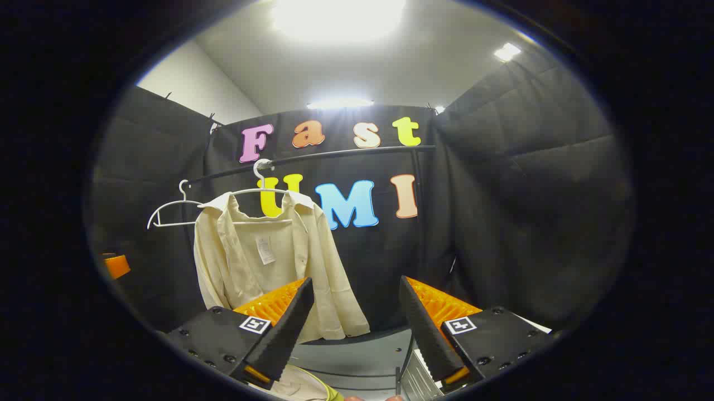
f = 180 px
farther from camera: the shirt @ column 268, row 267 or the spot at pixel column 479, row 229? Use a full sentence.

Between the shirt @ column 268, row 267 and the spot at pixel column 479, row 229, the object deeper in the scene is the spot at pixel column 479, row 229.

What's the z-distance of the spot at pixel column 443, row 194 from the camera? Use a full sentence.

The camera is separated from the spot at pixel column 443, row 194 by 108.3cm.

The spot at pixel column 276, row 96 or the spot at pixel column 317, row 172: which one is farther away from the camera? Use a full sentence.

Between the spot at pixel column 276, row 96 and the spot at pixel column 317, row 172, the object deeper in the scene is the spot at pixel column 276, row 96.

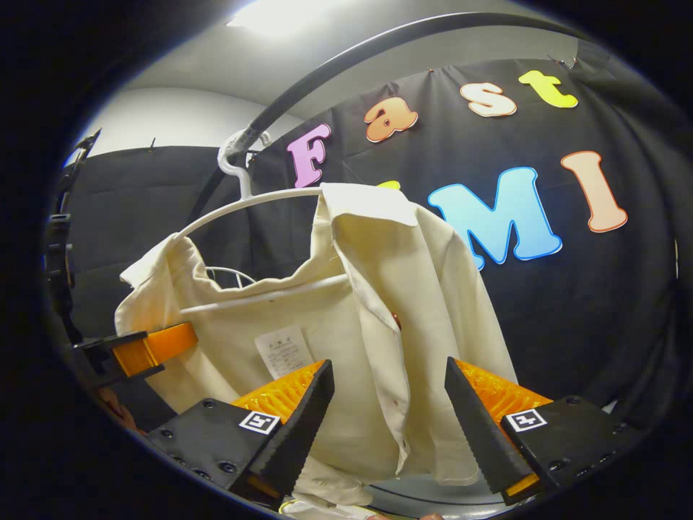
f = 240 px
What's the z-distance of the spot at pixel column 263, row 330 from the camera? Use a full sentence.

The camera is separated from the spot at pixel column 263, row 330 by 20.8cm.

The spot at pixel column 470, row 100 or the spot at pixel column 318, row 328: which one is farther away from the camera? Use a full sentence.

Between the spot at pixel column 470, row 100 and the spot at pixel column 318, row 328, the object deeper in the scene is the spot at pixel column 470, row 100.

